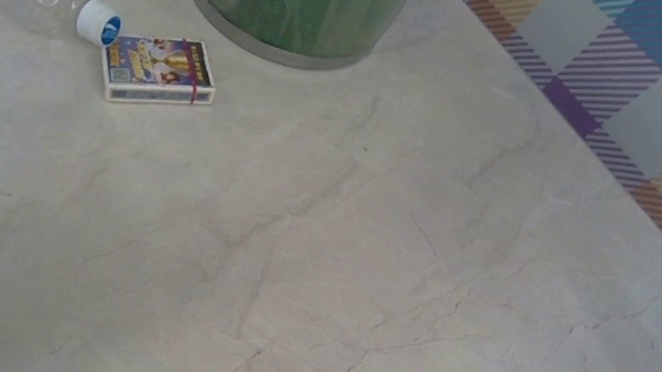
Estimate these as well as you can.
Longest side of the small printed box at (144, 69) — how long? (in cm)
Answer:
8.5
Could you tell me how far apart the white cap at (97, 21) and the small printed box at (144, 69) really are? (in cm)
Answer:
4.8
